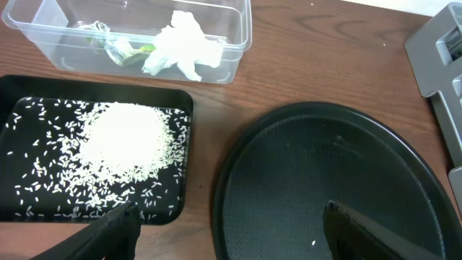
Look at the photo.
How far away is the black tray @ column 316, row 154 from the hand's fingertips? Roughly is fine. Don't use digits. Twelve inches
